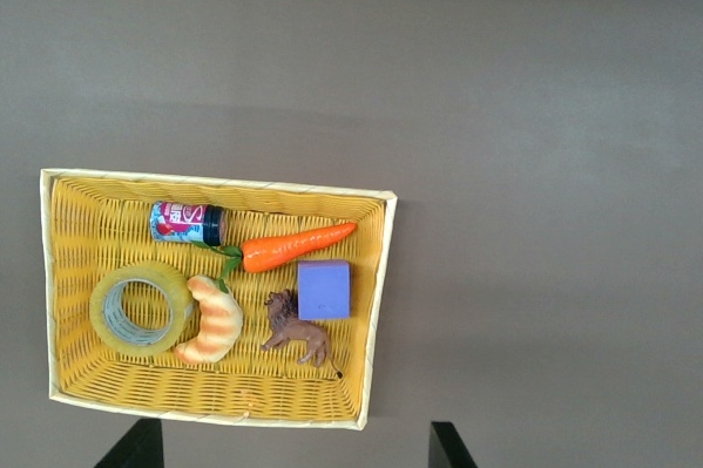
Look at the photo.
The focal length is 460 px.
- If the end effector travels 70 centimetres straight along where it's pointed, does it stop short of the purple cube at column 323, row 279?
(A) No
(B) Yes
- A
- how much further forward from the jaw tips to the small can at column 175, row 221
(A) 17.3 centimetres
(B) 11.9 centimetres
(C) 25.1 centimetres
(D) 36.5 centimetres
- D
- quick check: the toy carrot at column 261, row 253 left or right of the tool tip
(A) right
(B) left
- B
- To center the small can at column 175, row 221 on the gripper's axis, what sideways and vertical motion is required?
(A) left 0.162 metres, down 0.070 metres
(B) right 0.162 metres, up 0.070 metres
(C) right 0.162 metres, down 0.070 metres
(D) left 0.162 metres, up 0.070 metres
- D
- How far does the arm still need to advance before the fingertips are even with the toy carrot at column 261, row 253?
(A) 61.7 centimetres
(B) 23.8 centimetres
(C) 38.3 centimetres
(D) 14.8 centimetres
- C
